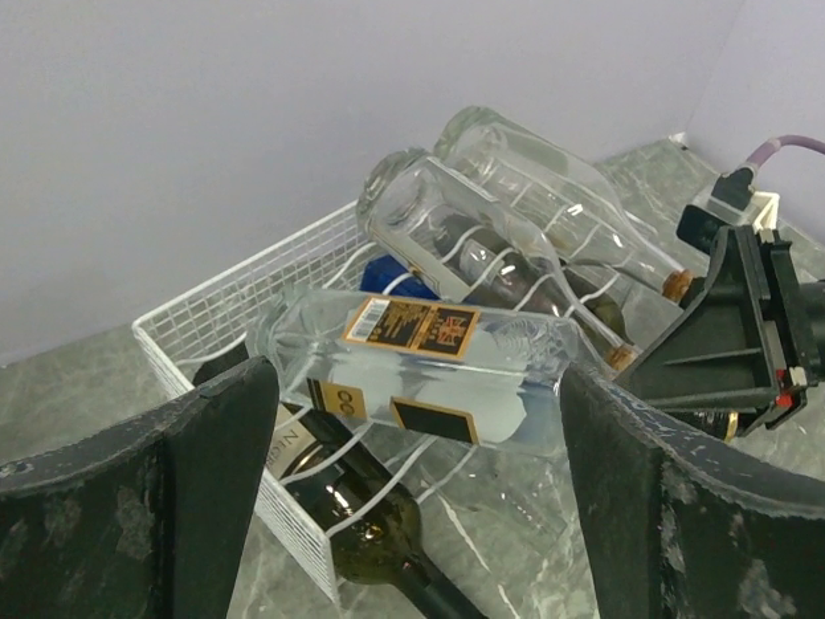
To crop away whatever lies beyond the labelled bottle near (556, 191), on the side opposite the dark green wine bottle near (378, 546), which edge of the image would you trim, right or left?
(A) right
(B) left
A
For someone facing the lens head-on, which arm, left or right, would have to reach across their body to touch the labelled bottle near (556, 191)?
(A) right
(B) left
A
